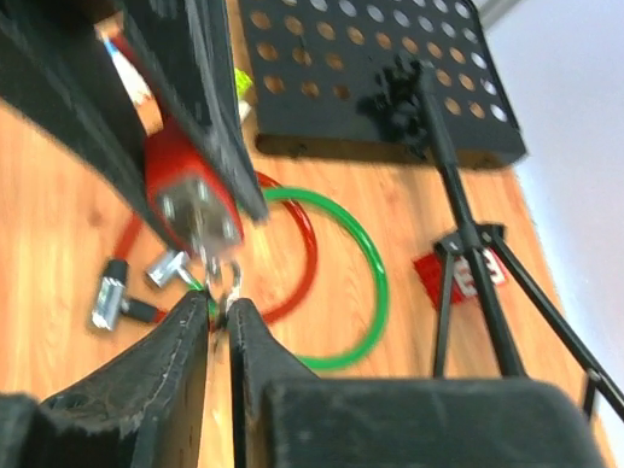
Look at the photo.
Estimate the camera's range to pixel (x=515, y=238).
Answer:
about 73 centimeters
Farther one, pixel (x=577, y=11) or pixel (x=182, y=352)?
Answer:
pixel (x=577, y=11)
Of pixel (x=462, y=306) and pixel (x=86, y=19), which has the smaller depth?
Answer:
pixel (x=86, y=19)
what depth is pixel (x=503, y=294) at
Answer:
about 67 centimeters
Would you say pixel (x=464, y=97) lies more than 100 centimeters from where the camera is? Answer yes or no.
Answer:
no
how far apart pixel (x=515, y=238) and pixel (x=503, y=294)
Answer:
about 10 centimeters
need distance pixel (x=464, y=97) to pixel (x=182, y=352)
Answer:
about 68 centimeters
